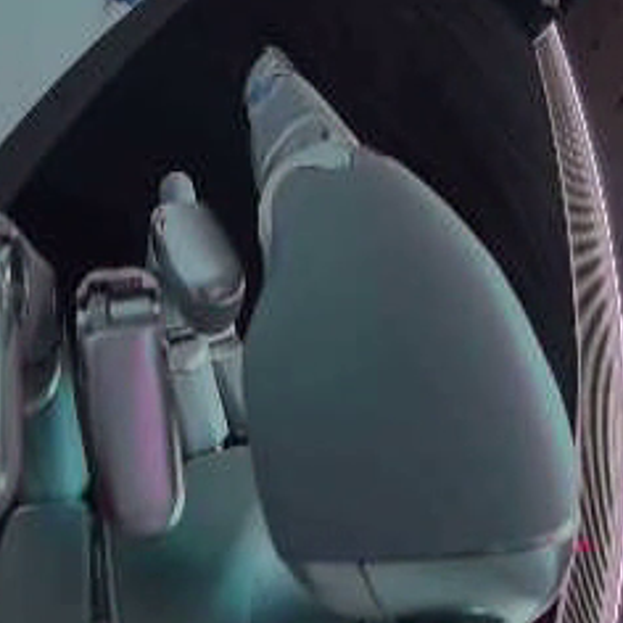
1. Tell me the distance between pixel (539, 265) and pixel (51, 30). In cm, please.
184.5
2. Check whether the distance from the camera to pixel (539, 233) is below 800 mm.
no
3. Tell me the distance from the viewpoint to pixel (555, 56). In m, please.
2.060
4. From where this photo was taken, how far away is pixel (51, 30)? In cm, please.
15.3
